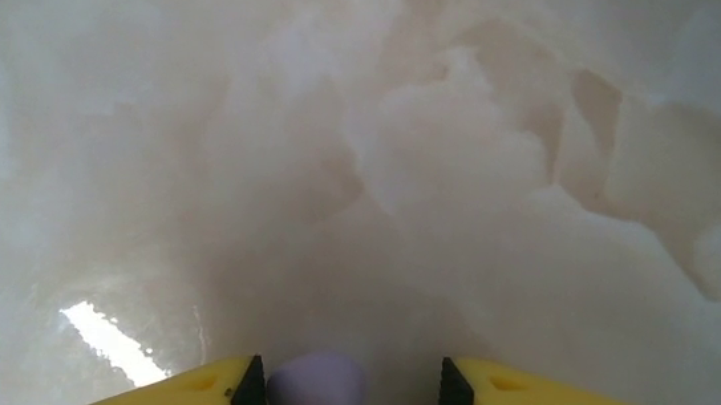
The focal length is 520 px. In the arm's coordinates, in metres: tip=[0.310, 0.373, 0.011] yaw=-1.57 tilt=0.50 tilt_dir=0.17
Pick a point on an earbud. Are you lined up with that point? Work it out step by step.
Earbud: at (318, 391)
Going straight down, the gripper lands at: (355, 382)
Offset right in the image ~ -0.006 m
Offset up in the image ~ 0.001 m
Image right, in the arm's axes = (cos(yaw), sin(yaw)) = (cos(-1.57), sin(-1.57)) = (0.001, -1.000)
Image up, in the arm's axes = (-sin(yaw), cos(yaw)) = (1.000, 0.001)
Move = offset right * image right + offset up * image up = -0.006 * (0.001, -1.000) + 0.001 * (1.000, 0.001) = (0.001, 0.006) m
Target = tip + move = (0.310, 0.373) + (0.001, 0.006) = (0.311, 0.379) m
Distance to move = sqrt(0.001**2 + 0.006**2) = 0.006 m
Lined up (within 0.02 m)? 0.006 < 0.02, so yes
